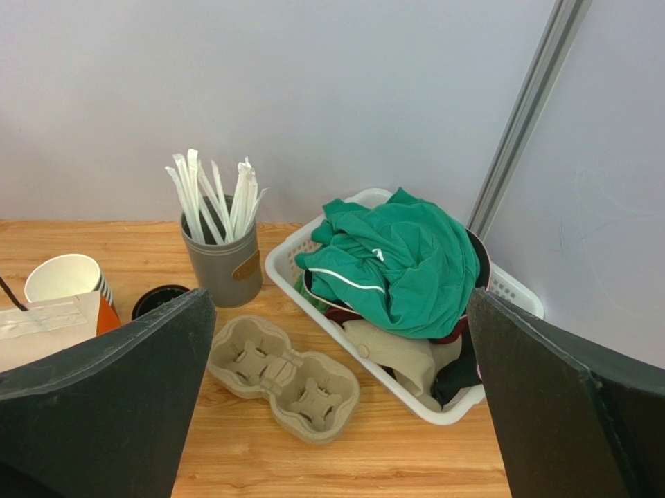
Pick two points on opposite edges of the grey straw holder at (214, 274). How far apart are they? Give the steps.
True span ≈ 9.8 cm
Edges: (191, 262), (259, 255)
Span in pixels = sqrt((259 - 191)^2 + (262 - 255)^2) = 68 px
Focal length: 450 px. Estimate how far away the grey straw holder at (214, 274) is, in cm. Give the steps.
Distance = focal length * true span / span in pixels = 450 * 9.8 / 68 = 64.9 cm
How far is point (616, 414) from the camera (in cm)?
6.9
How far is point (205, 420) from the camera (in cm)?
60.9
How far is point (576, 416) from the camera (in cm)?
8.1
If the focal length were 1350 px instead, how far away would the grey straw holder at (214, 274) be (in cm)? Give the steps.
Distance = focal length * true span / span in pixels = 1350 * 9.8 / 68 = 194.6 cm
